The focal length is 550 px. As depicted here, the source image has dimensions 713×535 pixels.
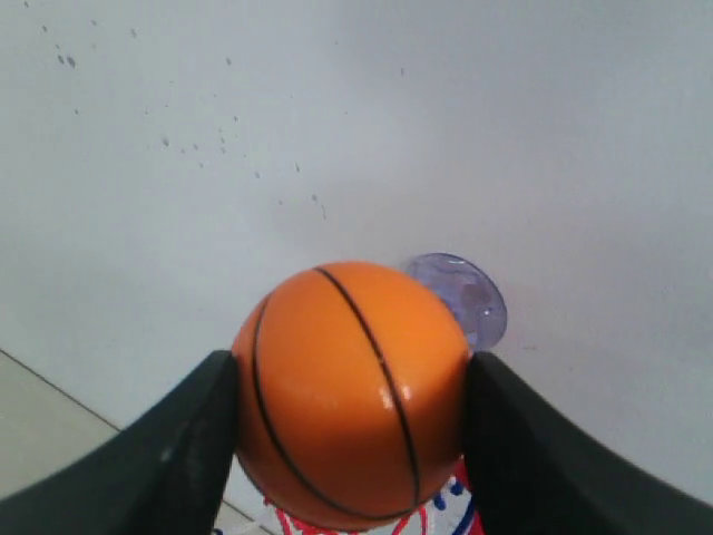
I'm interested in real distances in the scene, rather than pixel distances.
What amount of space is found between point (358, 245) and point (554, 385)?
0.08 meters

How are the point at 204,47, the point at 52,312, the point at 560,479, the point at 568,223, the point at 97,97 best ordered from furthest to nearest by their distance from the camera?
the point at 52,312, the point at 97,97, the point at 204,47, the point at 568,223, the point at 560,479

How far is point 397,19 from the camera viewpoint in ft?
0.50

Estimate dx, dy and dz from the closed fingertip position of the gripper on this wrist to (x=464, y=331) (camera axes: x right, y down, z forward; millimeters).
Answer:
(37, -3, 65)

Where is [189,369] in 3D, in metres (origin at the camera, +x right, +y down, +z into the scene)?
(-0.104, 0.078, 0.346)

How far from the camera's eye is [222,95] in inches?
8.29

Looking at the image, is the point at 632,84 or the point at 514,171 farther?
the point at 514,171

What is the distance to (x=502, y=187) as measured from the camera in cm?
15.8

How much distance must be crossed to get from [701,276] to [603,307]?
2.7 centimetres

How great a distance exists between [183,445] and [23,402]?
0.57 metres

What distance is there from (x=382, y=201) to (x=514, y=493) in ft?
0.38

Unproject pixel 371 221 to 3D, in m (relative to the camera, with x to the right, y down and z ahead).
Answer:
(0.006, -0.008, 0.195)

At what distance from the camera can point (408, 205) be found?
18.2 cm

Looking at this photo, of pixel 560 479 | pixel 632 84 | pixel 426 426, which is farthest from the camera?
pixel 632 84

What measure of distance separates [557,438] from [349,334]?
1.59 inches

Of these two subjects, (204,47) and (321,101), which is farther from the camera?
(204,47)

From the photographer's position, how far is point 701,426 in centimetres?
15.8

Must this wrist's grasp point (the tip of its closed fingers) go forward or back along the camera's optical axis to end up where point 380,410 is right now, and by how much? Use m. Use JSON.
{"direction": "back", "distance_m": 0.019}

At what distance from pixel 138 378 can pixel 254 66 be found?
0.958ft

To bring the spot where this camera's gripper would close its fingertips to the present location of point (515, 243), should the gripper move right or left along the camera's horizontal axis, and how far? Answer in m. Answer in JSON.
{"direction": "right", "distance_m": 0.048}

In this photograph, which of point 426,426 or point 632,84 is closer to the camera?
point 426,426

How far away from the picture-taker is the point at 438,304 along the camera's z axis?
0.12 m

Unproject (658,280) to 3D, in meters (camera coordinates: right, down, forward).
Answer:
(0.079, 0.009, 0.145)

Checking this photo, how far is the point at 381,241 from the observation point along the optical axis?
19.6 centimetres

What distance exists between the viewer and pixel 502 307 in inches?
6.85

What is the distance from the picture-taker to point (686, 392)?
0.16 meters

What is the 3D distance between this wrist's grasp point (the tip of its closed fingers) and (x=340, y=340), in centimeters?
2.1
